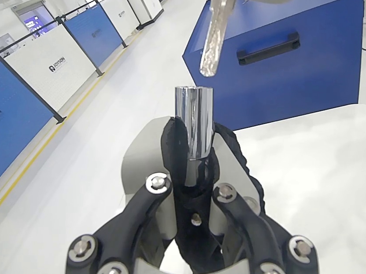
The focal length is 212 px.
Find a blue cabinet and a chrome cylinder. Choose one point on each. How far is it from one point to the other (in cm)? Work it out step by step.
Blue cabinet: pixel (277, 52), depth ≈ 47.0 cm
Chrome cylinder: pixel (192, 123), depth ≈ 11.0 cm
Offset in the image plane ≈ 26.6 cm
Depth offset = 47.0 − 11.0 = 36.0 cm
Straight-line distance = √(offset in the image plane² + depth offset²) = √(26.6² + 36.0²) = 44.8 cm
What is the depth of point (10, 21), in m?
4.60
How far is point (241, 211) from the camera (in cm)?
8.2
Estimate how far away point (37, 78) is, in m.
2.95
